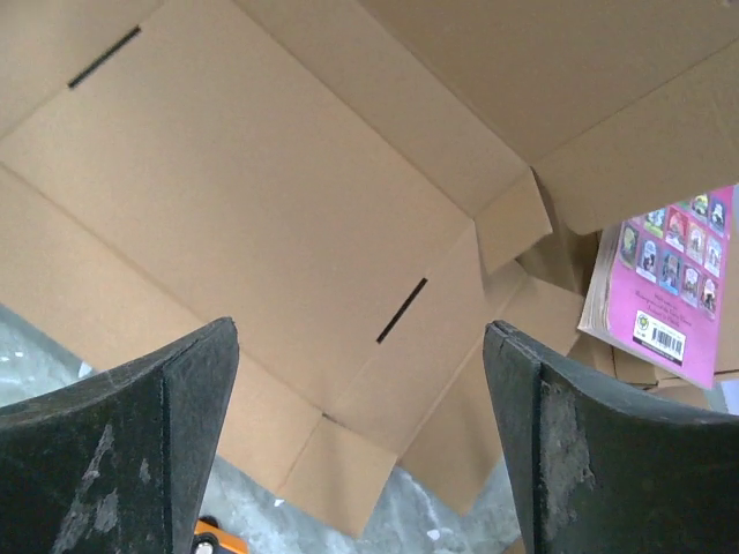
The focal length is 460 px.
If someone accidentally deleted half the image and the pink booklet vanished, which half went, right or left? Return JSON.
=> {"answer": "right"}
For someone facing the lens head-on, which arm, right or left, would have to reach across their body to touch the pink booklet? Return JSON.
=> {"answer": "right"}
